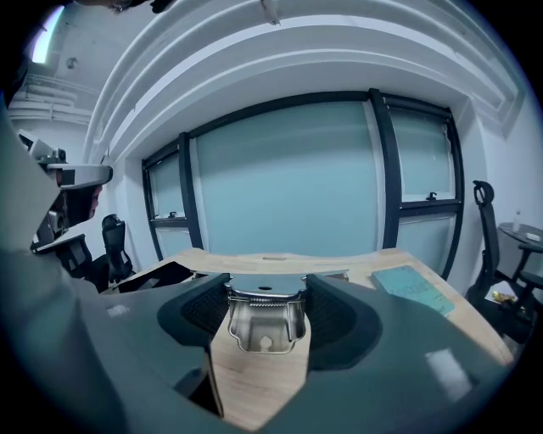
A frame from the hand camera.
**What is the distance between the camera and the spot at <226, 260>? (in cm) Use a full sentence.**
The camera sees the spot at <226, 260> at a depth of 63.7 centimetres.

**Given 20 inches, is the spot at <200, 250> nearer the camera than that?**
no

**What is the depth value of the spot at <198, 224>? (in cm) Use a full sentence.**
The range from the camera to the spot at <198, 224> is 115.1 centimetres.

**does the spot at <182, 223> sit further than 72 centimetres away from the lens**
yes

